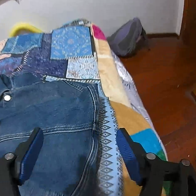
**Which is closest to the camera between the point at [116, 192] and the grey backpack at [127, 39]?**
point at [116, 192]

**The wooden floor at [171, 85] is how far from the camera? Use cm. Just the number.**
104.1

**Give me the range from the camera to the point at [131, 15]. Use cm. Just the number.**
127.3

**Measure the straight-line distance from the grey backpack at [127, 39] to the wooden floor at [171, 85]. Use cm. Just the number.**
60.6

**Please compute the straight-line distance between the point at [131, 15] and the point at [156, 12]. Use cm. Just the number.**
38.6

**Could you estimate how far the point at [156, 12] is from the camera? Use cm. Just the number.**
127.5

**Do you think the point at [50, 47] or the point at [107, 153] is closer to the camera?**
point at [107, 153]

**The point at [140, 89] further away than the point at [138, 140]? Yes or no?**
Yes

